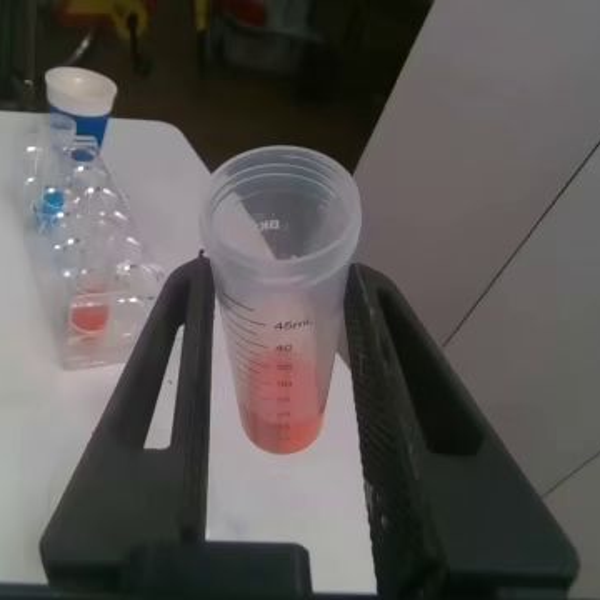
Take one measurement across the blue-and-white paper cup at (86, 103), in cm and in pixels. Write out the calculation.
Real size ~ 7.1 cm
Edges: (47, 93), (111, 111)
Size in the image = sqrt((111 - 47)**2 + (111 - 93)**2) = 66 px
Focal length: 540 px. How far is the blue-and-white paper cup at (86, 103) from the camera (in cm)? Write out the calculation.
Distance = focal length * real size / size in the image = 540 * 7.1 / 66 = 58.1 cm
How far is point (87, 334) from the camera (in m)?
0.416
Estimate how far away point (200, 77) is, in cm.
309.1
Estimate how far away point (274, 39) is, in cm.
302.7
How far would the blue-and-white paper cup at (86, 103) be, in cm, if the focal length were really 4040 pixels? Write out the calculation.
Distance = focal length * real size / size in the image = 4040 * 7.1 / 66 = 434.6 cm
